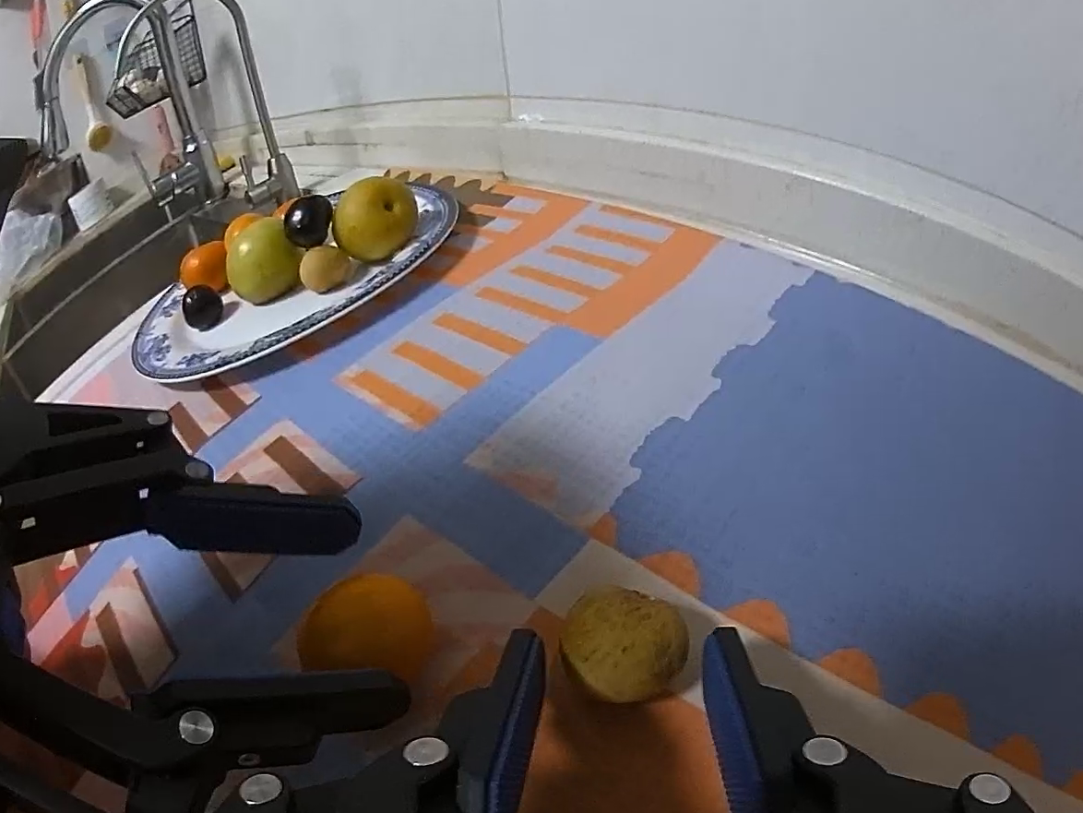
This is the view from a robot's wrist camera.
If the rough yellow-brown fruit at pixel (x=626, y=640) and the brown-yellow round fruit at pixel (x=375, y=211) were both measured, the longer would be the brown-yellow round fruit.
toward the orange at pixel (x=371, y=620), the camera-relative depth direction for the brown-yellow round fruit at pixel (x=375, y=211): closer
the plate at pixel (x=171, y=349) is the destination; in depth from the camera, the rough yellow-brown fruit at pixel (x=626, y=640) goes farther
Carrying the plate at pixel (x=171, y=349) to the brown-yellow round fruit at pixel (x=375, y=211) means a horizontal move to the right in the frame.
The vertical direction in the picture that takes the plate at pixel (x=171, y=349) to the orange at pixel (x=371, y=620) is down.
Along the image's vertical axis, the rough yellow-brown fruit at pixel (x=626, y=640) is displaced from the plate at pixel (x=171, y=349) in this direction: down.
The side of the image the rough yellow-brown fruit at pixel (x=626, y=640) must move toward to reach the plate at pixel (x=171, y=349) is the left.
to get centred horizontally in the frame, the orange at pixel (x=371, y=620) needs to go right.
